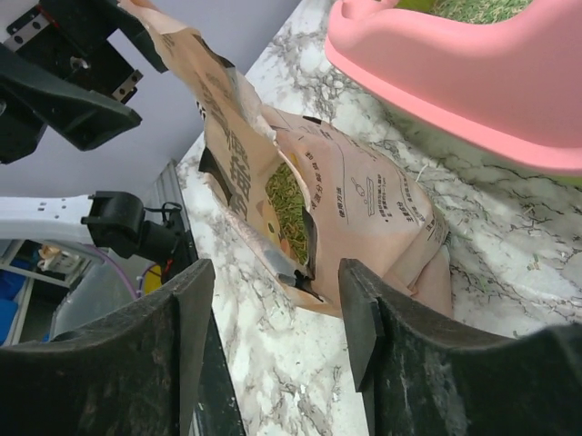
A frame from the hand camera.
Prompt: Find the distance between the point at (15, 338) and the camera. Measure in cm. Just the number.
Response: 213.1

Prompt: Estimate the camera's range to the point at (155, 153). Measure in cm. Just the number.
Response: 82.4

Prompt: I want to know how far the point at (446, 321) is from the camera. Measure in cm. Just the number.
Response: 8.3

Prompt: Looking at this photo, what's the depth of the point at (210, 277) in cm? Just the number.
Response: 14.2

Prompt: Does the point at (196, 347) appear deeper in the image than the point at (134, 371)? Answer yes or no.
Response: yes

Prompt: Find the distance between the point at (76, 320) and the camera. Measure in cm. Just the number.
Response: 84.6

